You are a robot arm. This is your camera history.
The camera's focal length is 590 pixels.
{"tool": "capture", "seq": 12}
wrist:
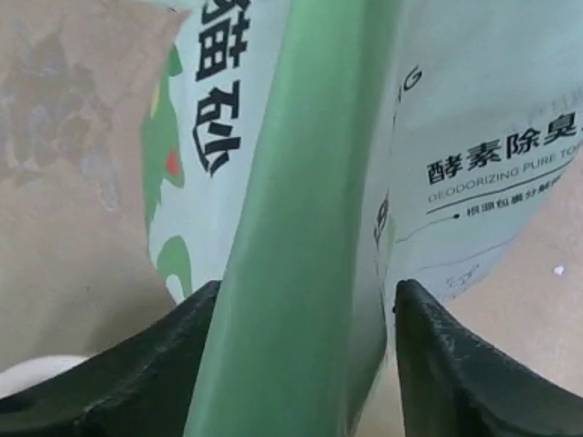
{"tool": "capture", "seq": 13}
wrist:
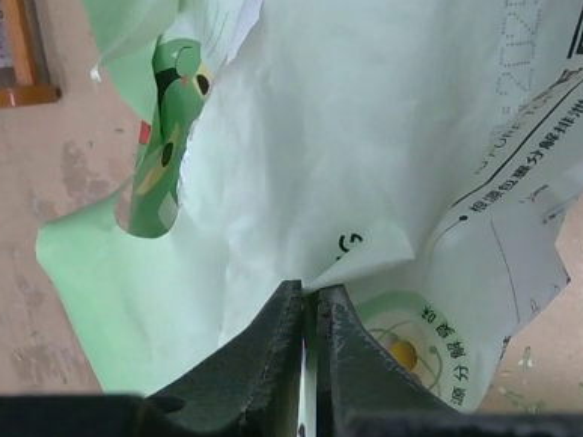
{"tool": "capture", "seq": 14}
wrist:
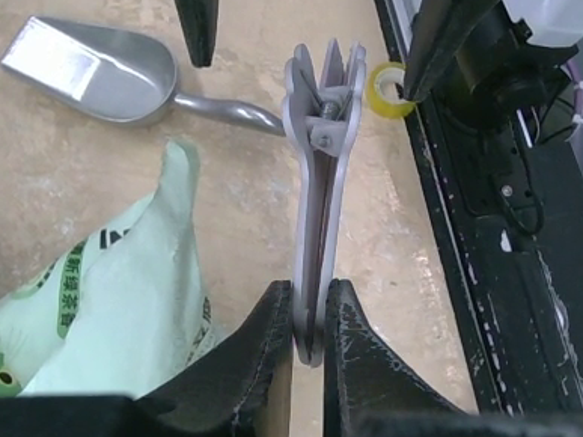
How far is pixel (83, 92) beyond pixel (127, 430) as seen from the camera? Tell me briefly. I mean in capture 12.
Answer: The extra depth of pixel (83, 92) over pixel (127, 430) is 0.296 meters.
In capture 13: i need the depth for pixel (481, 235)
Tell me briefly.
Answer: The photo places pixel (481, 235) at a depth of 0.172 meters.
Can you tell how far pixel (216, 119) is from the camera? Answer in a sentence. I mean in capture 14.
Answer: The estimated depth of pixel (216, 119) from the camera is 0.465 meters.
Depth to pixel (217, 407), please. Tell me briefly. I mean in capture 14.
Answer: Pixel (217, 407) sits 0.076 meters from the camera.
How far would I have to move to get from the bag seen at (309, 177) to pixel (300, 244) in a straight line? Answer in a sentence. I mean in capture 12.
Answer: In the real scene, the bag seen at (309, 177) and pixel (300, 244) are separated by 0.011 meters, point to point.
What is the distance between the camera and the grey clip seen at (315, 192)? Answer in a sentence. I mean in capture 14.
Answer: Along the camera's viewing axis, the grey clip seen at (315, 192) is 0.172 meters out.
